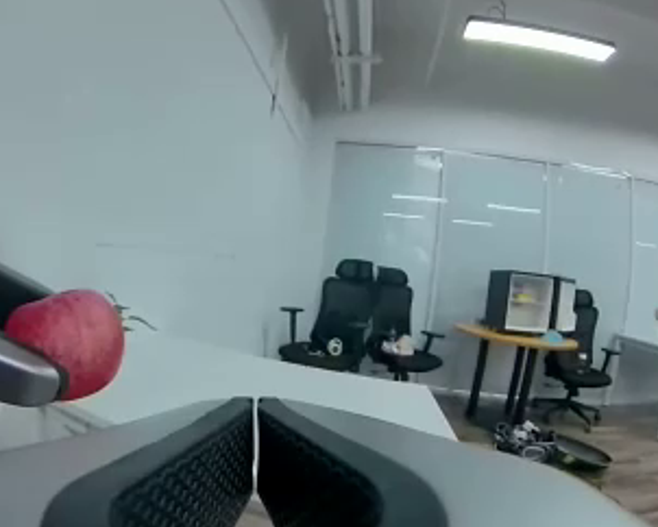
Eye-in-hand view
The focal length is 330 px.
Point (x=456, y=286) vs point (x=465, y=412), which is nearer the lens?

Point (x=465, y=412) is closest.

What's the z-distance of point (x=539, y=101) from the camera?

Depth: 9.5 feet.

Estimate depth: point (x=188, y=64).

Point (x=188, y=64) sits about 3.1 feet away.

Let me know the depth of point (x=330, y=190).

Somewhere near 10.0 feet.

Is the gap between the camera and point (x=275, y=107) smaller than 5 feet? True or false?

False

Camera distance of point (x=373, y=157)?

About 10.0 feet.

